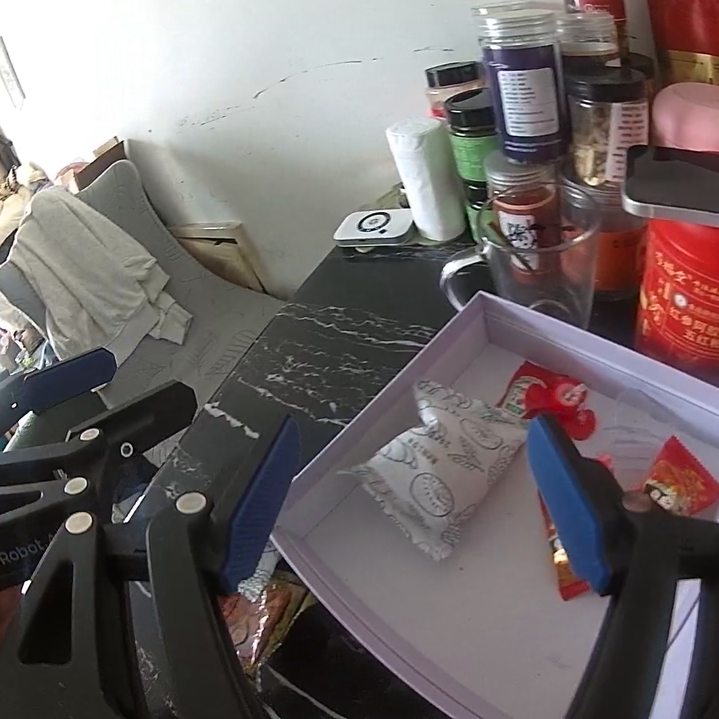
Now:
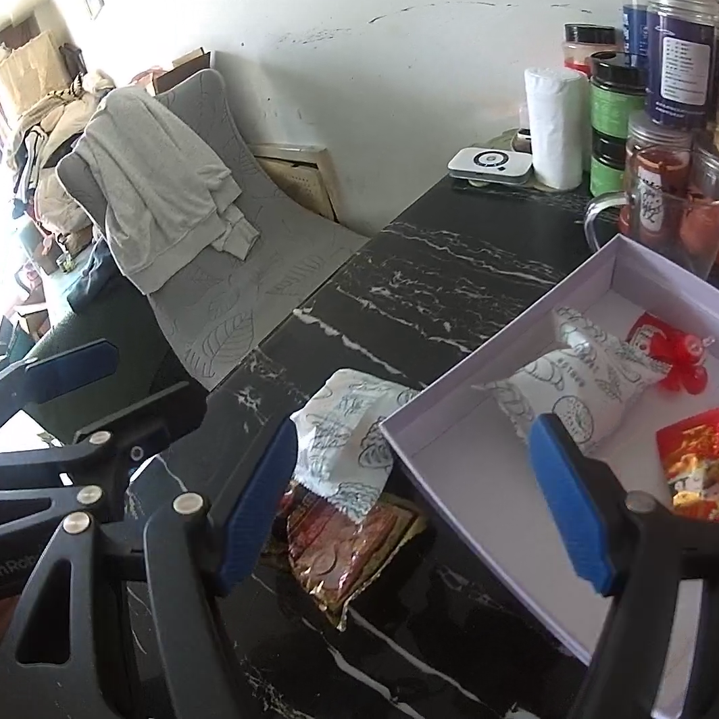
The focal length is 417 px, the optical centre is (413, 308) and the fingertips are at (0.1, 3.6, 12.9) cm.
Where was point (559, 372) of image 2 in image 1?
[411, 452]
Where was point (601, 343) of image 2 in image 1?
[462, 412]
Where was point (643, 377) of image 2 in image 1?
[507, 440]
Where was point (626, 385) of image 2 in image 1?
[484, 454]
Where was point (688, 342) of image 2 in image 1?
[561, 392]
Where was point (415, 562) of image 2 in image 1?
[312, 630]
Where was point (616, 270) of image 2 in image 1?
[488, 325]
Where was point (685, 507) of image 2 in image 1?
[564, 578]
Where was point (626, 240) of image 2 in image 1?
[487, 297]
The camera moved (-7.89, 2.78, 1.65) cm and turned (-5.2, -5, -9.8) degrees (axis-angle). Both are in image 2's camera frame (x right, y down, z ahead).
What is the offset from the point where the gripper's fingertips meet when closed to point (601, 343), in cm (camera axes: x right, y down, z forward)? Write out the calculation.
Same point in image 1: (462, 412)
Lens distortion: too large to triangulate
Estimated depth ≈ 24.0 cm
Right of the camera ≈ 11.7 cm
Down from the camera ≈ 2.2 cm
Offset = (right, down, depth) − fingertips = (11.7, 2.2, 24.0) − (0.1, 3.6, 12.9) = (11.6, -1.4, 11.1) cm
Between the fingers? no
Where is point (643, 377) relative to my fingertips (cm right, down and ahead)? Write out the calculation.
Same point in image 1: (507, 440)
Lens distortion: too large to triangulate
Estimated depth ≈ 23.6 cm
Right of the camera ≈ 14.8 cm
Down from the camera ≈ 4.4 cm
Offset = (right, down, depth) − fingertips = (14.8, 4.4, 23.6) − (0.1, 3.6, 12.9) = (14.7, 0.8, 10.7) cm
Between the fingers? no
